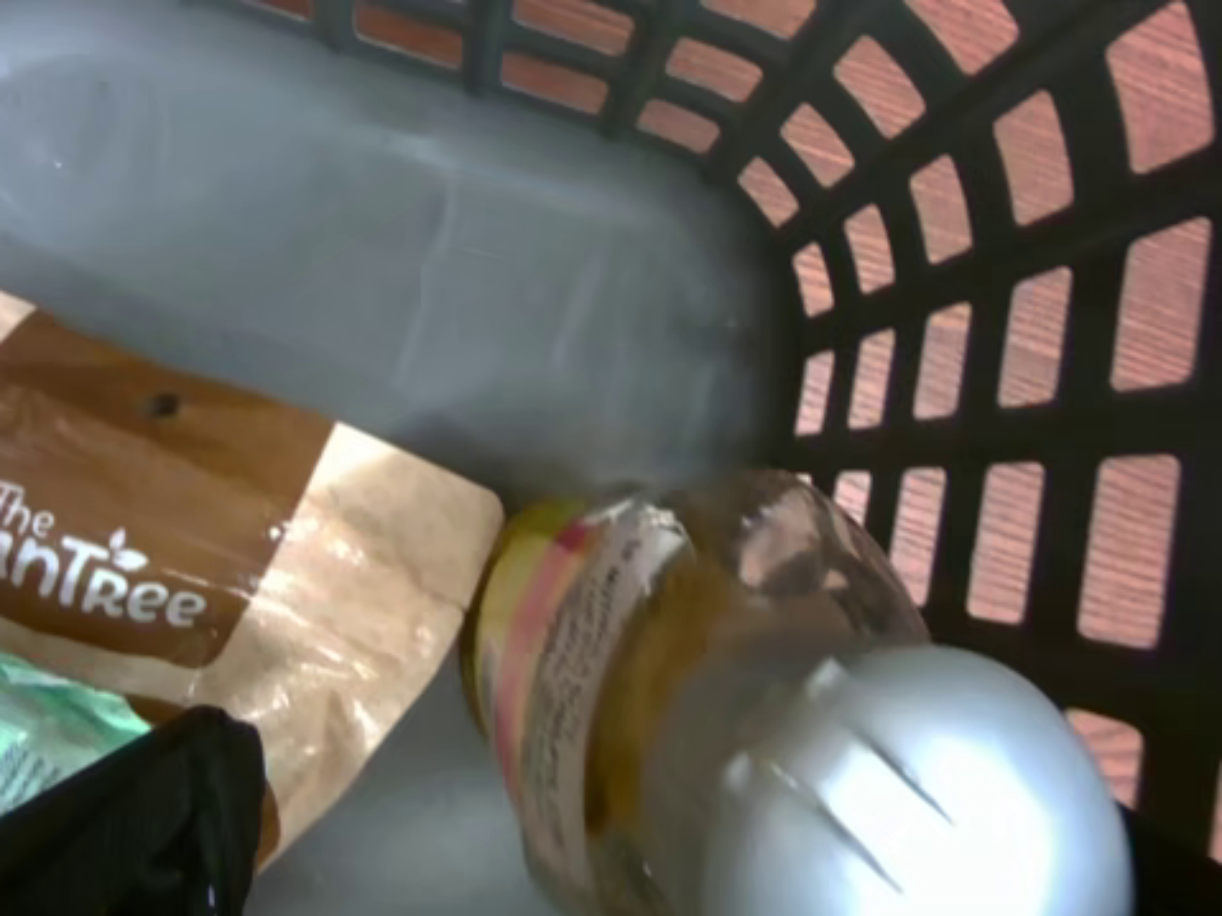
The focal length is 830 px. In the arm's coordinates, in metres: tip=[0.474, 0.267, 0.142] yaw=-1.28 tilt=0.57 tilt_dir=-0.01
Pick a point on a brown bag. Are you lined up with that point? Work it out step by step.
Brown bag: at (195, 547)
Spot straight below the gripper: (578, 754)
Error right in the picture ≈ -0.066 m
Error up in the picture ≈ 0.022 m
Picture right, in the arm's axes = (cos(yaw), sin(yaw)) = (cos(-1.28), sin(-1.28)) = (0.287, -0.958)
Picture up, in the arm's axes = (-sin(yaw), cos(yaw)) = (0.958, 0.287)
Move = error right * picture right + error up * picture up = -0.066 * (0.287, -0.958) + 0.022 * (0.958, 0.287) = (0.002, 0.070) m
Goal = tip + move = (0.474, 0.267) + (0.002, 0.070) = (0.476, 0.337) m
Distance to move = sqrt(0.002^2 + 0.070^2) = 0.070 m
Lined up (within 0.02 m)? 0.070 >= 0.02, so no
